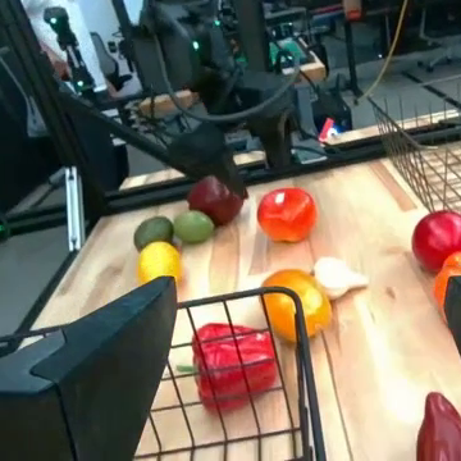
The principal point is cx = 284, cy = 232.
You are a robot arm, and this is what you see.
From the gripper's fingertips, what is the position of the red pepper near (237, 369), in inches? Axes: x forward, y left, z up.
9.0, 1.8, -3.8
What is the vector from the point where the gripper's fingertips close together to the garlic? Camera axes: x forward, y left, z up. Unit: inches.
13.3, -2.1, -1.5
